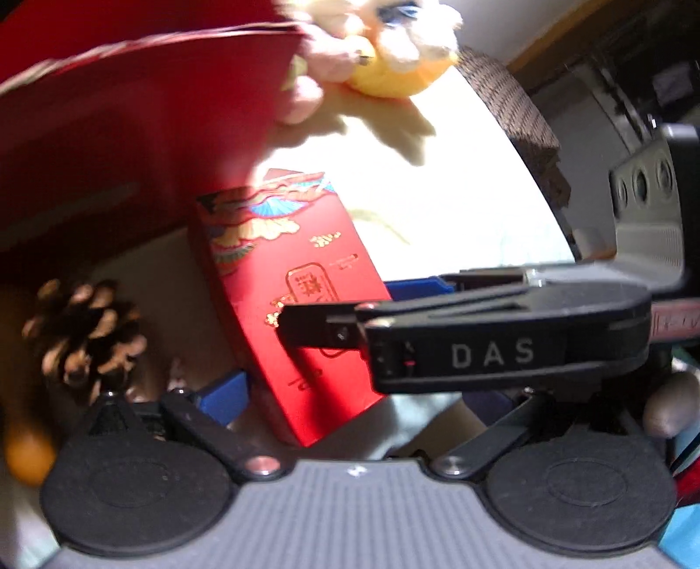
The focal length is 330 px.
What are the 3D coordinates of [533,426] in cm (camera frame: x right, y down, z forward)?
(4.7, 3.7, 7.4)

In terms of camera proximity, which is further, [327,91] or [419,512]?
[327,91]

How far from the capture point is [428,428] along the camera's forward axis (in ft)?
0.718

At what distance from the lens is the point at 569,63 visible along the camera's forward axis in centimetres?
105.3

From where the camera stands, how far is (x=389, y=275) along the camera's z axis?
0.246 meters

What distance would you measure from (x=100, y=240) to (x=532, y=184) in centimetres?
53.2

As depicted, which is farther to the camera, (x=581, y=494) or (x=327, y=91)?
(x=327, y=91)

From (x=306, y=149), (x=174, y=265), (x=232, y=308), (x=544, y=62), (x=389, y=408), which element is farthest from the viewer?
(x=544, y=62)

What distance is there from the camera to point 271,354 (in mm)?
140

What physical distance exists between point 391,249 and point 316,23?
0.226 meters

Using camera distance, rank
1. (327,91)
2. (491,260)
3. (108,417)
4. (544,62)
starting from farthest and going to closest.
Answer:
(544,62) > (491,260) > (327,91) > (108,417)

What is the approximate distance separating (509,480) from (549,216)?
48.9 cm

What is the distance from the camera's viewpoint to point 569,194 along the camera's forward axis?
2004mm

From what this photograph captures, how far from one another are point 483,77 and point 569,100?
1.514 metres

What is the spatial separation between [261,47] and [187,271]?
0.131m

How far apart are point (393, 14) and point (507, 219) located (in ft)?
0.872

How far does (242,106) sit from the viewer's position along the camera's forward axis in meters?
0.122

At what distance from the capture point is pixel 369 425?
199 millimetres

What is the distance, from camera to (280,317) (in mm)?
142

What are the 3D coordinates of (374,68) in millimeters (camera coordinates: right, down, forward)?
(14, -213, 259)

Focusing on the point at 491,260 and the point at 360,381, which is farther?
the point at 491,260

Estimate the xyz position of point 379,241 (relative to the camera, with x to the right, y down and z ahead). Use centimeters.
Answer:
(1.5, -3.8, 25.1)

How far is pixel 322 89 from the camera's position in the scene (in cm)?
27.7
